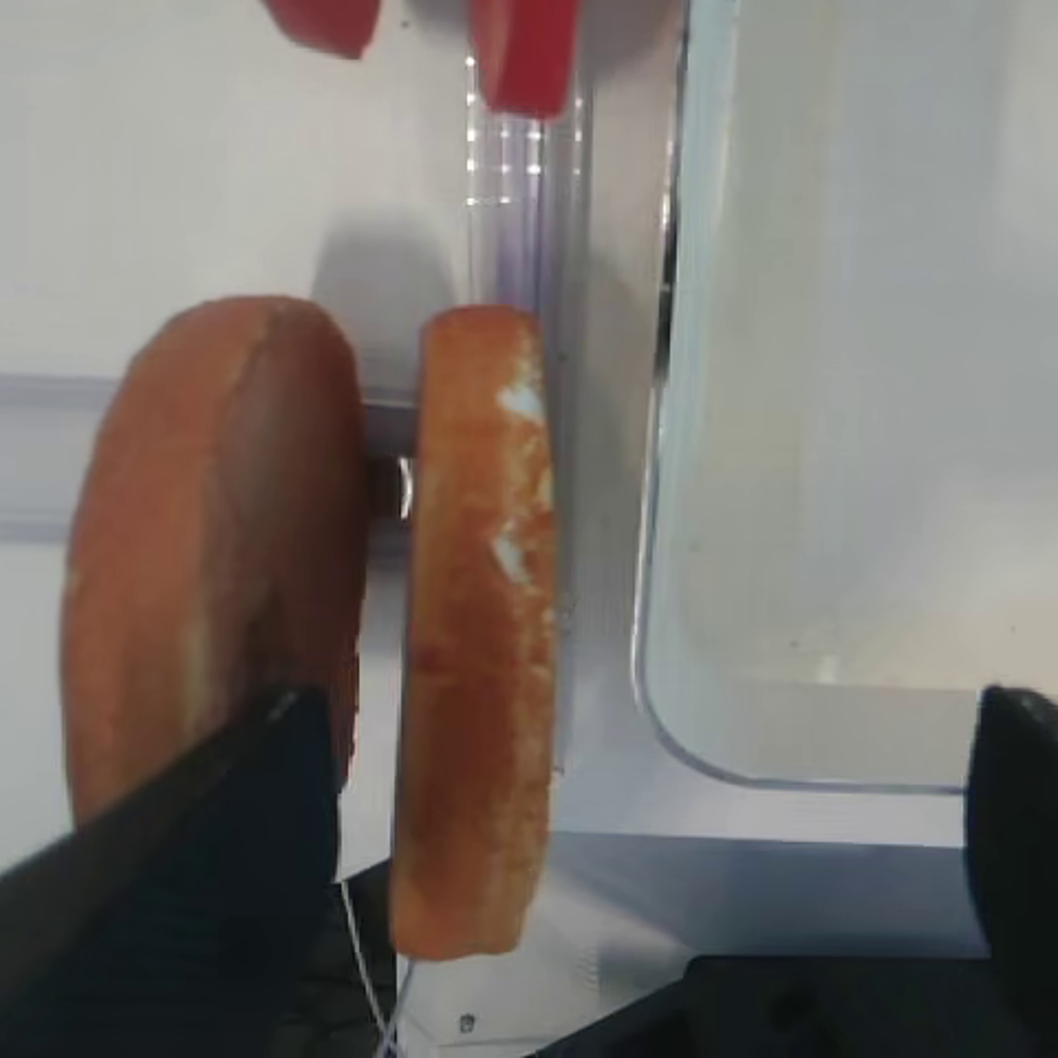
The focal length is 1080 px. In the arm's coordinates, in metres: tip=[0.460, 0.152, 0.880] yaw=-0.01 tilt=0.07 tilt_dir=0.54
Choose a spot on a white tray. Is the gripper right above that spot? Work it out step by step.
White tray: pixel (1006, 424)
Going straight down, the gripper lands at: (613, 450)
Error right in the picture ≈ 0.079 m
Error up in the picture ≈ 0.005 m
Picture right, in the arm's axes = (cos(yaw), sin(yaw)) = (cos(-0.01), sin(-0.01)) = (1.000, -0.010)
Picture up, in the arm's axes = (-sin(yaw), cos(yaw)) = (0.010, 1.000)
Move = error right × picture right + error up × picture up = 0.079 × (1.000, -0.010) + 0.005 × (0.010, 1.000) = (0.079, 0.004) m
New position = tip + move = (0.460, 0.152) + (0.079, 0.004) = (0.539, 0.156) m
Length of the move = √(0.079² + 0.004²) = 0.079 m
Lined up (within 0.02 m)? 0.079 ≥ 0.02, so no
